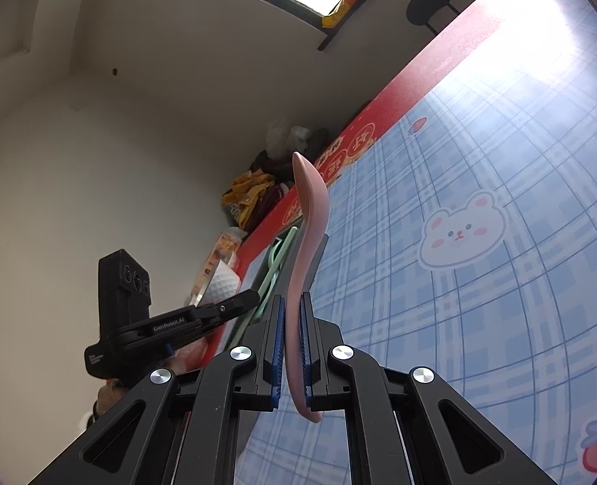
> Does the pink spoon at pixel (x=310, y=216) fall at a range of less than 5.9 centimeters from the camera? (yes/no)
No.
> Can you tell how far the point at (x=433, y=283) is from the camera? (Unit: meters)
Depth: 0.137 meters.
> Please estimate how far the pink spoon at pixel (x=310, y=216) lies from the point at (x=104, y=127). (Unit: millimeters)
It comes to 1472 millimeters.
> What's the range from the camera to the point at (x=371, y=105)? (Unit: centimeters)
Maybe 44.6 centimeters.
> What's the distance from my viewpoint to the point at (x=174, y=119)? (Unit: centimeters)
Looks like 127.9 centimeters.
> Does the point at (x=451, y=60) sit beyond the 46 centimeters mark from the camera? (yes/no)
No.
